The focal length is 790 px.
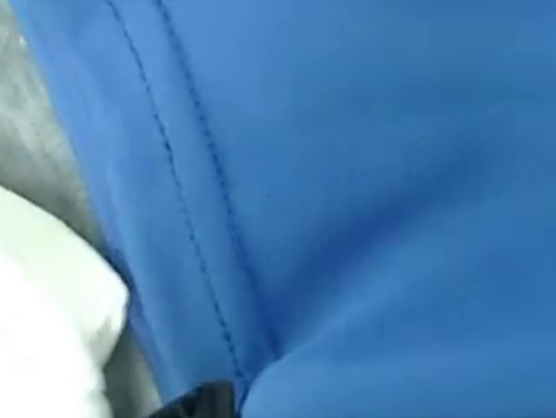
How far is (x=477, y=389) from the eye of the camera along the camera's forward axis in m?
0.117

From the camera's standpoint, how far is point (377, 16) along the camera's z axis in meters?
0.123

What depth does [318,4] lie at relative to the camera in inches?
4.86

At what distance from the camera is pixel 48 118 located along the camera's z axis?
13.9cm

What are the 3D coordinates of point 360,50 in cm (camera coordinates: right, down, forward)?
(1.3, -2.4, 12.3)

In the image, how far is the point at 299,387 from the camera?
0.384 ft

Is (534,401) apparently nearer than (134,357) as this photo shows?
Yes

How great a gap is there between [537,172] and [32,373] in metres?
0.085

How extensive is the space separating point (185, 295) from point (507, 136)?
5.6 cm

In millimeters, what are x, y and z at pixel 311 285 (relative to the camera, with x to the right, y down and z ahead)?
(5, 12, 124)

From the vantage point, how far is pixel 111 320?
129mm

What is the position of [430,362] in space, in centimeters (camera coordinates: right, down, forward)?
(2.3, 2.3, 11.8)

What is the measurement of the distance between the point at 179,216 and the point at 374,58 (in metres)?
0.039

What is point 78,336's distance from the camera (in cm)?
12.4

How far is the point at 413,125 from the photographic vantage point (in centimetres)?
12.3

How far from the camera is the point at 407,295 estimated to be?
0.396ft

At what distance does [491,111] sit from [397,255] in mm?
26

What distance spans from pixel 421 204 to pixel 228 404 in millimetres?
42

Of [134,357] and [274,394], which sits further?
[134,357]

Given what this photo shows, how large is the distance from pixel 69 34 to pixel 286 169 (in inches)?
1.61
